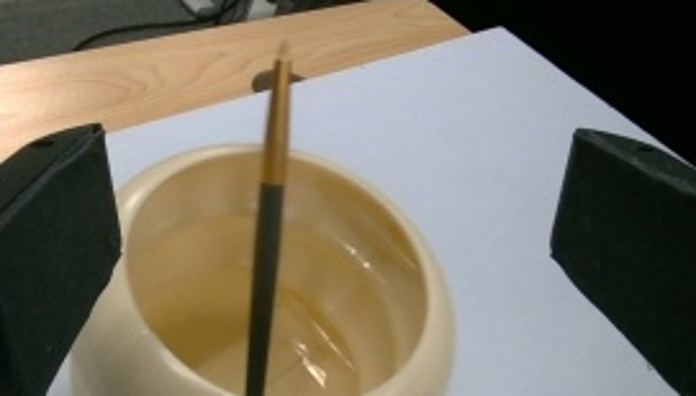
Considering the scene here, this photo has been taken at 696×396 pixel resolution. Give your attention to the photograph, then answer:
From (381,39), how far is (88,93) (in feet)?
0.85

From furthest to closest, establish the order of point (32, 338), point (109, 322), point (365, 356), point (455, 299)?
point (455, 299)
point (365, 356)
point (109, 322)
point (32, 338)

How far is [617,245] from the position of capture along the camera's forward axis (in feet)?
0.29

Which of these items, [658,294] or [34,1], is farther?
[34,1]

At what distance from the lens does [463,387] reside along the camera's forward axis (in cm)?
25.1

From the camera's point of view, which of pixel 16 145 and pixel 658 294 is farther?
pixel 16 145

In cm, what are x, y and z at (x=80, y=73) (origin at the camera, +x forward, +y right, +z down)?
(34.0, -16.9, -7.9)

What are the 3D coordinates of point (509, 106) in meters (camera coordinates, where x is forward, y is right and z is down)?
(0.438, 0.122, -0.069)

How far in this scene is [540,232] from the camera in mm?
345

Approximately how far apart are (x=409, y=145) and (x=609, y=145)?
0.890 feet

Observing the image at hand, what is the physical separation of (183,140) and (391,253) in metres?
0.17

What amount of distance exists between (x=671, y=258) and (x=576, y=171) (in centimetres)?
2.3

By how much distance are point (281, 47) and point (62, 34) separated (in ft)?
3.98

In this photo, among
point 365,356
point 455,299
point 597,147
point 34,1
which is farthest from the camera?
point 34,1

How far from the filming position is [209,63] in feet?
1.28

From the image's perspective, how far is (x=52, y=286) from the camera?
0.246 ft

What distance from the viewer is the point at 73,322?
8.1 centimetres

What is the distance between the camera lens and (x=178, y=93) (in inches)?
14.09

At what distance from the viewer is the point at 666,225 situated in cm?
8.1

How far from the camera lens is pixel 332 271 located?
18.8 cm

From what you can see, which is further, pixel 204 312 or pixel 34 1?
pixel 34 1

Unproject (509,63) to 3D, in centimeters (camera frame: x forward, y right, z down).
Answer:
(48.9, 13.6, -11.5)

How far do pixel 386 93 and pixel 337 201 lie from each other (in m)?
0.23
